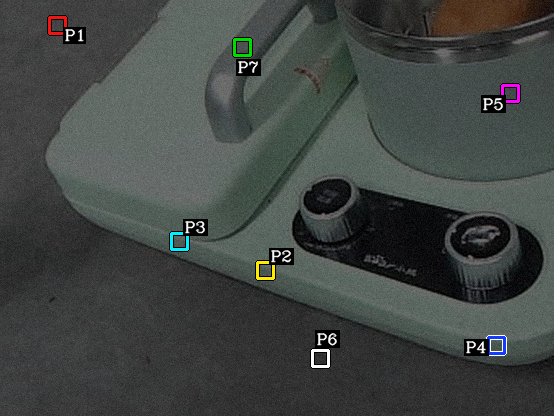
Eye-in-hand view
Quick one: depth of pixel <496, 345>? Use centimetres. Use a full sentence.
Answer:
Pixel <496, 345> has a depth from the camera of 34.4 cm.
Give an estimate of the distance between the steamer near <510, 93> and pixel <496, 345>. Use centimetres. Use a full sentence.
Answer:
The real-world distance between the steamer near <510, 93> and pixel <496, 345> is approximately 11.7 cm.
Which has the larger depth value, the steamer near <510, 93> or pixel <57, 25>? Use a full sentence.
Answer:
As for the steamer near <510, 93> and pixel <57, 25>, the farther away is pixel <57, 25>.
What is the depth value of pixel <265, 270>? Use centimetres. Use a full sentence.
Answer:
The scene depth at pixel <265, 270> is 41.6 cm.
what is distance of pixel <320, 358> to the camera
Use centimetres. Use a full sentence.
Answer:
Seen from the camera, pixel <320, 358> lies at a depth of 42.3 cm.
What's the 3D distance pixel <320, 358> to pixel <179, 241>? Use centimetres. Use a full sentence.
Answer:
In the real scene, pixel <320, 358> and pixel <179, 241> are separated by 11.4 cm, point to point.
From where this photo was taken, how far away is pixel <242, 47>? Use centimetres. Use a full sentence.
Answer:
The camera is separated from pixel <242, 47> by 43.1 cm.
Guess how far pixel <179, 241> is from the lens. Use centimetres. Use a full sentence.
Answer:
The camera sees pixel <179, 241> at a depth of 45.4 cm.
